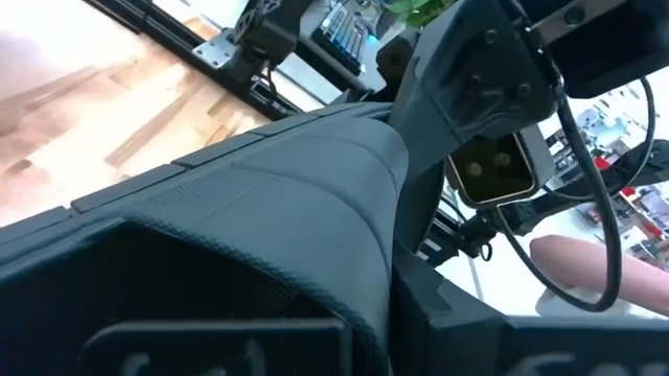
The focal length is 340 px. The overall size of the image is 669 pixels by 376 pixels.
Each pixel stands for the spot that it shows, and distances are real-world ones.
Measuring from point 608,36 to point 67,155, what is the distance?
0.438 metres

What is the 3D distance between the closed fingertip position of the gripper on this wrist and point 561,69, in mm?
111

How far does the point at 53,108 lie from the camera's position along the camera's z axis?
366mm

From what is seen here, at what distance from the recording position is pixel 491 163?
0.202m

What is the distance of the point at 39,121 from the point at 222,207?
41.0 cm

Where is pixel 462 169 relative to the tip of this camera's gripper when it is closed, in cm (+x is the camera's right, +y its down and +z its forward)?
(6.9, -3.3, 10.5)

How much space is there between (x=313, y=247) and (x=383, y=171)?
4.4cm

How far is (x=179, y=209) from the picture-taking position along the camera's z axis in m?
0.061

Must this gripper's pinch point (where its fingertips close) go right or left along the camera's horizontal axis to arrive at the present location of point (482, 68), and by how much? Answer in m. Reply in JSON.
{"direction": "right", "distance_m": 0.047}

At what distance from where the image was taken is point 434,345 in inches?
2.14

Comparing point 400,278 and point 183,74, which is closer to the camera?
point 400,278

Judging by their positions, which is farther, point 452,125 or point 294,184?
point 452,125

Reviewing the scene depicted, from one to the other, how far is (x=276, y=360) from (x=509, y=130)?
0.453 feet

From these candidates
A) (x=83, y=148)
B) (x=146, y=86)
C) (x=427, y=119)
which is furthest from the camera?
(x=146, y=86)

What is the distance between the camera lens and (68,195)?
0.319m

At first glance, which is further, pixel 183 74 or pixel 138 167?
pixel 183 74

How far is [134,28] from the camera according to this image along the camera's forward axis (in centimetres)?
54.3

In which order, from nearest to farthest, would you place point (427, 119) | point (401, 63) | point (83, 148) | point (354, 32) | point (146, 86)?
point (427, 119) < point (401, 63) < point (83, 148) < point (146, 86) < point (354, 32)

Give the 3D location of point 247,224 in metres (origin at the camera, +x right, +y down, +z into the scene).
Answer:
(-0.016, 0.006, 0.062)

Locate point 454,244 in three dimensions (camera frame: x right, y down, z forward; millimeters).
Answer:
(273, 125, 790)

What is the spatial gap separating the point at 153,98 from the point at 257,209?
1.607ft

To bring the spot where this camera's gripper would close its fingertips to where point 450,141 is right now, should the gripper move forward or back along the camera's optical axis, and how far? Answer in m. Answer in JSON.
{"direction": "forward", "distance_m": 0.025}

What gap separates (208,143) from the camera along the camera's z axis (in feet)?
1.585

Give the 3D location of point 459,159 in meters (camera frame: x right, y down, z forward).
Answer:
(0.077, -0.020, 0.214)

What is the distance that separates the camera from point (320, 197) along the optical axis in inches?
2.93

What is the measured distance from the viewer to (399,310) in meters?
0.072

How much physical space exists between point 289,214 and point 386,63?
0.149 metres
